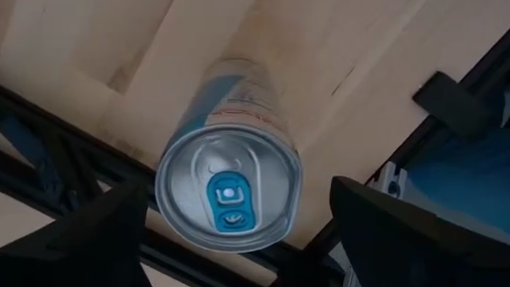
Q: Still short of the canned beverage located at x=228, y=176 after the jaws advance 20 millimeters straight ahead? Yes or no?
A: no
